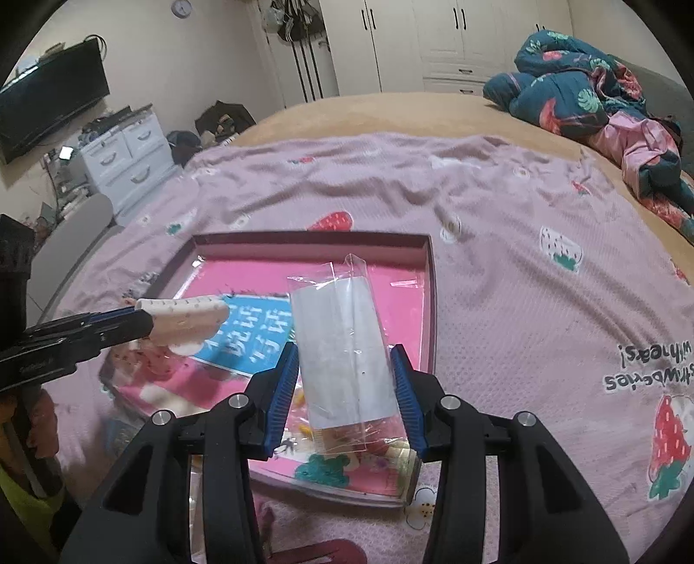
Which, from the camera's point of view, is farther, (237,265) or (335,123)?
(335,123)

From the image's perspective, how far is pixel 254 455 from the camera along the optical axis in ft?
0.210

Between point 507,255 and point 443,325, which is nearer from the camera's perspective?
point 443,325

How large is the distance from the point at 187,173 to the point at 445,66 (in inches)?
91.83

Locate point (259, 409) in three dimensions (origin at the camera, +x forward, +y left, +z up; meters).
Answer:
(0.076, 0.027, -0.040)

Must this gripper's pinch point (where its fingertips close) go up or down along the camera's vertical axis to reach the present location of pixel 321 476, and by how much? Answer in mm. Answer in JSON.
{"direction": "down", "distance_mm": 94}

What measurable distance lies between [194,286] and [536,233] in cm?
42.3

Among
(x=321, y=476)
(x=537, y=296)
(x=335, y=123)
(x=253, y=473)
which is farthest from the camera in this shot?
(x=335, y=123)

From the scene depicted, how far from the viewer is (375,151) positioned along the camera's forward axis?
0.459 metres

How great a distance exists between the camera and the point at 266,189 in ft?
1.354

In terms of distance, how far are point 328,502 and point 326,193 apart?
36.8 cm

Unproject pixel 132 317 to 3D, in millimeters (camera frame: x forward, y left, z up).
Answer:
(136, 142, -22)

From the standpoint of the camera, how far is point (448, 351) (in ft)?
0.649

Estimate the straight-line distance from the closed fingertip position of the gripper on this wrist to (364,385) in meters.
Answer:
0.020

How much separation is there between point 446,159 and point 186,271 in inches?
17.93

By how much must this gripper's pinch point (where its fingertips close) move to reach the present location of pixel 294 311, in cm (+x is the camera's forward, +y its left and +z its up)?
(0.1, 2.6, 2.4)

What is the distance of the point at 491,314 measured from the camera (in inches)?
8.21

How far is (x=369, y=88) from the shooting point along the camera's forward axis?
6.502ft

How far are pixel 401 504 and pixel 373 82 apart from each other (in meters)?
2.715

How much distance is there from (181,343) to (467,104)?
4.435ft

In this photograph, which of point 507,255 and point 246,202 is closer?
point 507,255

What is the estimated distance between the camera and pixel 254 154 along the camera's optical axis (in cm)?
60.0

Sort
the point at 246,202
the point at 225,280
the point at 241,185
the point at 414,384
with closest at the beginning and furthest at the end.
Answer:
1. the point at 414,384
2. the point at 225,280
3. the point at 246,202
4. the point at 241,185

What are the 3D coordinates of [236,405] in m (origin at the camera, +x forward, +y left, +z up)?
(0.074, 0.034, -0.038)

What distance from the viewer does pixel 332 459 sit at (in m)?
0.155

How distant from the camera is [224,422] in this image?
0.066 meters

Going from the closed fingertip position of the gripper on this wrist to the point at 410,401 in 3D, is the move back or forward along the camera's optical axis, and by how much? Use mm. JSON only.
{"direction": "back", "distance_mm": 46}
